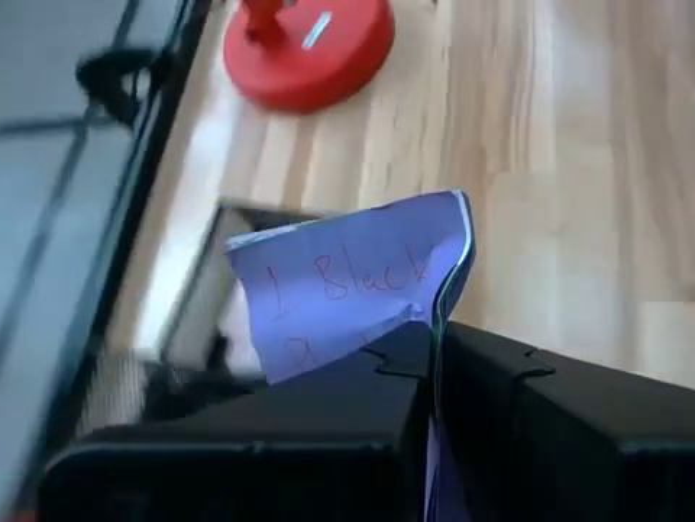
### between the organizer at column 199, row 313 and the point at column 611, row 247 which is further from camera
The organizer at column 199, row 313.

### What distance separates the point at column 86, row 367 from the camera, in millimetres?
366mm.

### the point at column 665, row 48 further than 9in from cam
Yep.

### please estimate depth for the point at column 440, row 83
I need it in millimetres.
356mm.

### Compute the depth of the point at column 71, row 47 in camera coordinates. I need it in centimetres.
228.6cm.

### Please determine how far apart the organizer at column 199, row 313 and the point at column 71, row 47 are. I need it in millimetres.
2484mm.

